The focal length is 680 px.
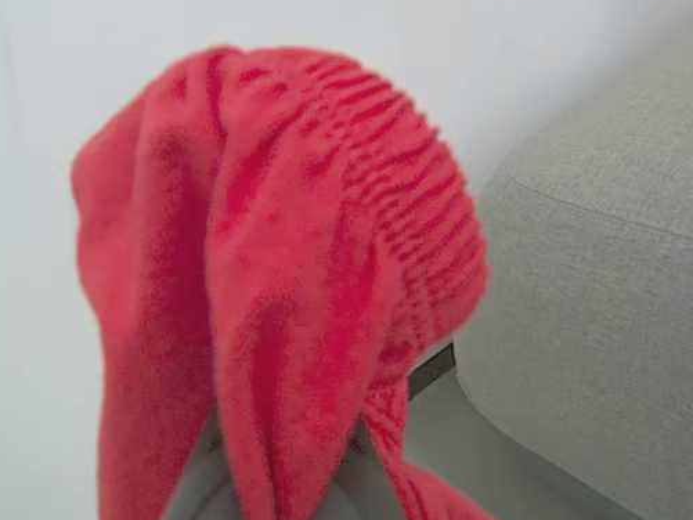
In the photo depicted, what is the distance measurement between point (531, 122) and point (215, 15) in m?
0.406

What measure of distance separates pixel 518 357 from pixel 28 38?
0.387 metres

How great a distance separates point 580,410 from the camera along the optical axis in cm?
47.1

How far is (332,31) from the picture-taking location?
0.541m

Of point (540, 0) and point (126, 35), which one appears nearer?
point (126, 35)

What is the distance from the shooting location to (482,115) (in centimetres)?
69.5

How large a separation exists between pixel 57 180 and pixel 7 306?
9.1cm

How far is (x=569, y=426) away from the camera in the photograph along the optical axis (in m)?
0.483

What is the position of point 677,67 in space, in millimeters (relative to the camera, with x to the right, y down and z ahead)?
(270, -156, 590)

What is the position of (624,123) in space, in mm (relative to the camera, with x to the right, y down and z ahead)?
(200, -97, 517)

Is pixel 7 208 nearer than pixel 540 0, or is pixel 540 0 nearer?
pixel 7 208

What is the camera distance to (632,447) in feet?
1.477

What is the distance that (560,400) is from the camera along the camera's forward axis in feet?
1.574

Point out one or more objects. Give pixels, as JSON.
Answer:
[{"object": "red shorts", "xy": [273, 257]}]

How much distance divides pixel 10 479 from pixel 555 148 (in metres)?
0.472

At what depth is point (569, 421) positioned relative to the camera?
48.1 cm

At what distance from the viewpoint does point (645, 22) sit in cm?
83.4
